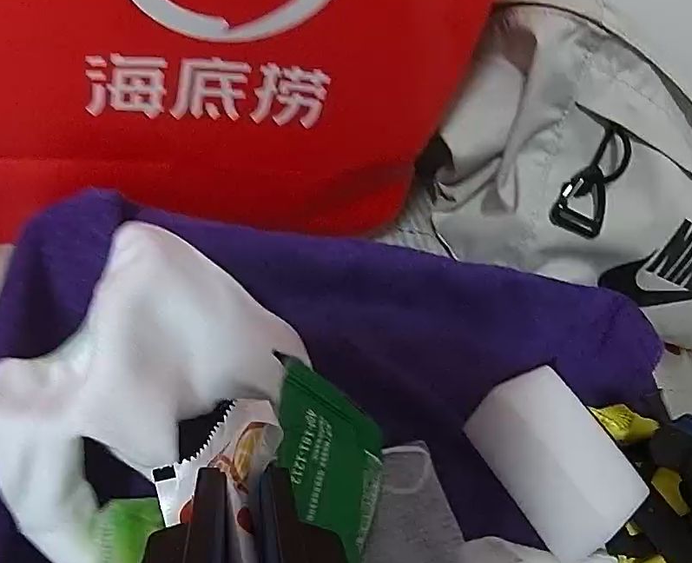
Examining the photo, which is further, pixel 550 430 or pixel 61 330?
pixel 550 430

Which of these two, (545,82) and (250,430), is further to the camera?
(545,82)

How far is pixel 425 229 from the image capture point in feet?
1.121

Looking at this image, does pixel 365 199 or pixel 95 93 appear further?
pixel 365 199

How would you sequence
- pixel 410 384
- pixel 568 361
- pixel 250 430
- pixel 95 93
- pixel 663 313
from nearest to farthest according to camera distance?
pixel 250 430 → pixel 95 93 → pixel 410 384 → pixel 568 361 → pixel 663 313

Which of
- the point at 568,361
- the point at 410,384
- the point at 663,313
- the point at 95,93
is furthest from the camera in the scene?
the point at 663,313

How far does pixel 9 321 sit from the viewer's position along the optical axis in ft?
0.530

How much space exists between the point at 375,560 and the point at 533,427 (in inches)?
3.36

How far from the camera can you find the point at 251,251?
22.6 centimetres

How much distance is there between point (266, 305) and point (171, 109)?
0.096 meters

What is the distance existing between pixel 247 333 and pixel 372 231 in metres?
0.136

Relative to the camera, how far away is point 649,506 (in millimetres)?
207

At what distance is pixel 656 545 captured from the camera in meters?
0.195

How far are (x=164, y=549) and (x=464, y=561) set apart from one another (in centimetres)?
15.0

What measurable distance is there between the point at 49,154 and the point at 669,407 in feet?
1.337

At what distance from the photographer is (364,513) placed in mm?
168

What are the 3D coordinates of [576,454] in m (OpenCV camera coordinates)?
(0.101, 0.068, 0.203)

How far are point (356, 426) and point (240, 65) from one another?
0.470 feet

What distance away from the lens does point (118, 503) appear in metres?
0.130

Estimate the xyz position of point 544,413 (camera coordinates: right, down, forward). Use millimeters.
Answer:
(87, 53, 214)

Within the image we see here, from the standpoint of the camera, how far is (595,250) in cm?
28.9

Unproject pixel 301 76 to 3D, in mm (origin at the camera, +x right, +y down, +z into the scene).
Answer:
(-15, -83, 206)

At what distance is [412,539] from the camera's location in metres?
0.184
